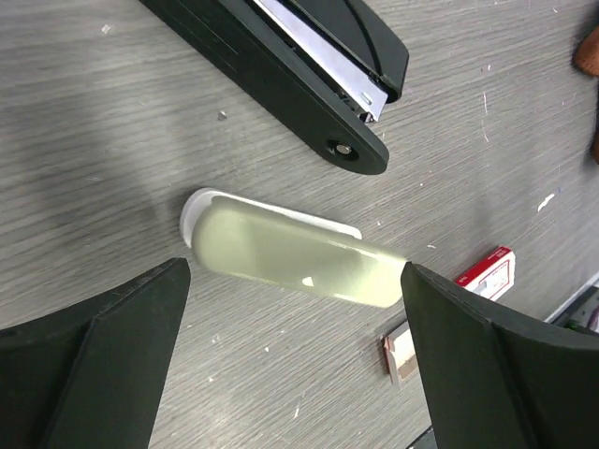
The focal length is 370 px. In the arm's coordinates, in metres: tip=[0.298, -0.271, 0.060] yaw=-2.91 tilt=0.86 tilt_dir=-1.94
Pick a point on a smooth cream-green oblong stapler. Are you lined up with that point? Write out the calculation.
Smooth cream-green oblong stapler: pixel (241, 238)
Spot straight below the gripper: (291, 266)
Gap right in the image ~ -0.019 m
Gap up in the image ~ 0.014 m
Image right, in the arm's axes = (cos(yaw), sin(yaw)) = (cos(-2.91), sin(-2.91)) = (-0.973, -0.230)
Image up, in the arm's axes = (-sin(yaw), cos(yaw)) = (0.230, -0.973)
Move = gap right * image right + gap up * image up = -0.019 * (-0.973, -0.230) + 0.014 * (0.230, -0.973) = (0.022, -0.009) m
Target = tip + move = (0.298, -0.271) + (0.022, -0.009) = (0.320, -0.280) m
Length of the move = sqrt(0.022**2 + (-0.009)**2) = 0.024 m
Lined up (within 0.02 m)? 0.024 >= 0.02, so no
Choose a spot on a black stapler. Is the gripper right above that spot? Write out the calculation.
Black stapler: pixel (321, 63)
Spot straight below the gripper: (291, 266)
Gap right in the image ~ 0.026 m
Gap up in the image ~ 0.085 m
Image right, in the arm's axes = (cos(yaw), sin(yaw)) = (cos(-2.91), sin(-2.91)) = (-0.973, -0.230)
Image up, in the arm's axes = (-sin(yaw), cos(yaw)) = (0.230, -0.973)
Move = gap right * image right + gap up * image up = 0.026 * (-0.973, -0.230) + 0.085 * (0.230, -0.973) = (-0.006, -0.089) m
Target = tip + move = (0.298, -0.271) + (-0.006, -0.089) = (0.292, -0.360) m
Length of the move = sqrt((-0.006)**2 + (-0.089)**2) = 0.089 m
Lined up (within 0.02 m)? 0.089 >= 0.02, so no
